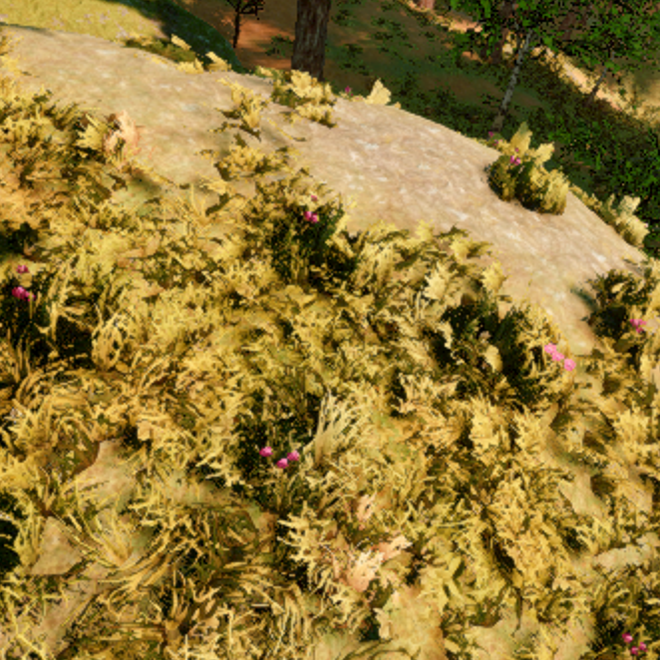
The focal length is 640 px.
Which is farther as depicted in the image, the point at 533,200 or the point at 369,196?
the point at 533,200

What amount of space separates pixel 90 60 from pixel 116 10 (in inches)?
158

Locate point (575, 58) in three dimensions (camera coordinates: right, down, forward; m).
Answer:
(13.37, -14.83, 31.95)

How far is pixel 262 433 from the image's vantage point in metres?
3.08

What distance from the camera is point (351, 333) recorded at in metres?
3.44

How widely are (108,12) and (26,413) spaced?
275 inches

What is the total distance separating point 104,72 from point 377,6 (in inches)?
965

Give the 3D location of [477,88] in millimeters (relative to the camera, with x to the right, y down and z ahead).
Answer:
(5639, -9196, 22991)

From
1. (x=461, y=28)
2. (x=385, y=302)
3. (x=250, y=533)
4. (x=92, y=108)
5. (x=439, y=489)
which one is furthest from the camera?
(x=461, y=28)

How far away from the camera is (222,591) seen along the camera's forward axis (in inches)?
103

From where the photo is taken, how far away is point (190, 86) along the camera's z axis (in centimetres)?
477

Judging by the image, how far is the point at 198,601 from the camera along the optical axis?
2.55 m

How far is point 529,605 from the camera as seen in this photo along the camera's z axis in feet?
9.46

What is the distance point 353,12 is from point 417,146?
2308 centimetres

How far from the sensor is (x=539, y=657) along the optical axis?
2.74 metres

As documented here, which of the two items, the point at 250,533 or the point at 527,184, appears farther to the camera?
the point at 527,184

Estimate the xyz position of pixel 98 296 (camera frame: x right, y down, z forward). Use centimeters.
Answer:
(-109, -18, 340)

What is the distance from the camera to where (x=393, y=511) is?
118 inches

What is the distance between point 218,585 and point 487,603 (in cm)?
112

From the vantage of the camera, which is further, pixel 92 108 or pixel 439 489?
pixel 92 108

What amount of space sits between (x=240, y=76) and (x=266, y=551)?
3835 mm

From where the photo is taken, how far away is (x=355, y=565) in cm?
270

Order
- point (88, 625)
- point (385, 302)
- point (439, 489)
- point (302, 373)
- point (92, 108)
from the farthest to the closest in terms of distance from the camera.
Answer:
point (92, 108) → point (385, 302) → point (302, 373) → point (439, 489) → point (88, 625)
